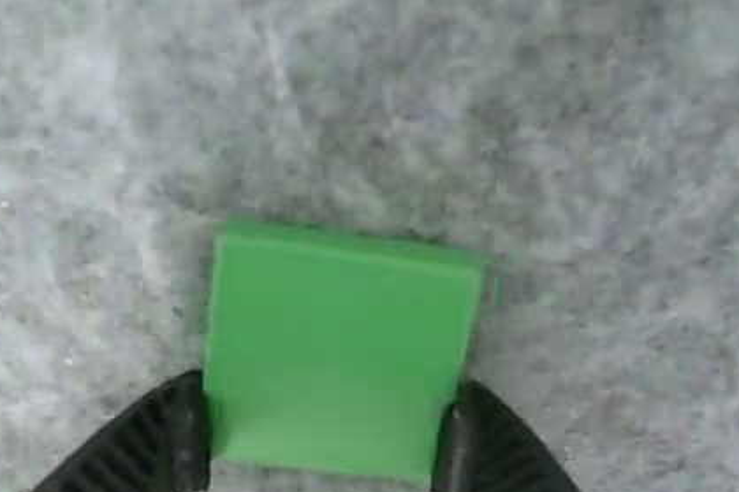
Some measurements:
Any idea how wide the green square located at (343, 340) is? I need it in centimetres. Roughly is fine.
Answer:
4
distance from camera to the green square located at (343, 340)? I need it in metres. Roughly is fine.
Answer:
0.11
